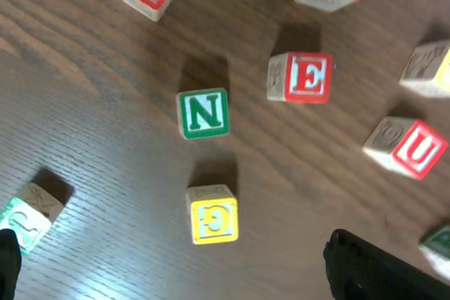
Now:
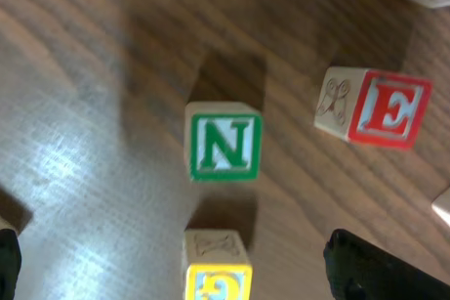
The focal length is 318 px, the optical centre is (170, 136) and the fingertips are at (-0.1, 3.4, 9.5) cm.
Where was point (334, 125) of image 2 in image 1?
[276, 93]
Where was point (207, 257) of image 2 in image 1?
[204, 197]
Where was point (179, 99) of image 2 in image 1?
[170, 90]
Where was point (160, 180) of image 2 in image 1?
[164, 151]
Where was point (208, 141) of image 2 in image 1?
[192, 111]
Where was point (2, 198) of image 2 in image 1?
[51, 178]
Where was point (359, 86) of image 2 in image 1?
[285, 64]
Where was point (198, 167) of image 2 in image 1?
[189, 129]
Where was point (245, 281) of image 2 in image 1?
[233, 210]
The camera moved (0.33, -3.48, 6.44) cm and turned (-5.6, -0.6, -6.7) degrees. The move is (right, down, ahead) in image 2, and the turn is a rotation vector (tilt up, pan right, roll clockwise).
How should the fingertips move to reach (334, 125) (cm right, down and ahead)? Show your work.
In image 1: (276, 93)
Lens distortion: small
Corrected for the turn = (276, 93) rotated by (5.6, 0.6, 6.7) degrees = (288, 74)
Disparity in y = 74 - 125 = -51 px
Pixels from centre = 74 - 136 = -62 px
Depth = (focal length · move down - pixels from centre · move ahead) / disparity = (318 · (-3.48) - (-62) · 6.44) / (-51) = (-1106.64 - (-399.28)) / (-51) = -707.36 / (-51) = 13.9 cm
Right of the camera = (x - centre x) · depth / focal length = (334 - 170) · 13.9 / 318 = 7.2 cm
Down from the camera = (y - centre y) · depth / focal length = (125 - 136) · 13.9 / 318 = -0.5 cm
From the fingertips = (right, down, depth) - fingertips = (7.2, -0.5, 13.9) - (-0.1, 3.4, 9.5) = (7.3, -3.9, 4.4) cm
Would closing now pinch that exact spot? no
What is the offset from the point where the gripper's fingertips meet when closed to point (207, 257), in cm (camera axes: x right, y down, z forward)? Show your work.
In image 1: (204, 197)
Lens distortion: small
Corrected for the turn = (204, 197) rotated by (5.6, 0.6, 6.7) degrees = (201, 169)
Disparity in y = 169 - 257 = -88 px
Pixels from centre = 169 - 136 = 33 px
Depth = (focal length · move down - pixels from centre · move ahead) / disparity = (318 · (-3.48) - 33 · 6.44) / (-88) = (-1106.64 - 212.52) / (-88) = -1319.16 / (-88) = 15.0 cm
Right of the camera = (x - centre x) · depth / focal length = (207 - 170) · 15.0 / 318 = 1.7 cm
Down from the camera = (y - centre y) · depth / focal length = (257 - 136) · 15.0 / 318 = 5.7 cm
From the fingertips = (right, down, depth) - fingertips = (1.7, 5.7, 15.0) - (-0.1, 3.4, 9.5) = (1.8, 2.3, 5.5) cm
Would closing now pinch that exact spot? no
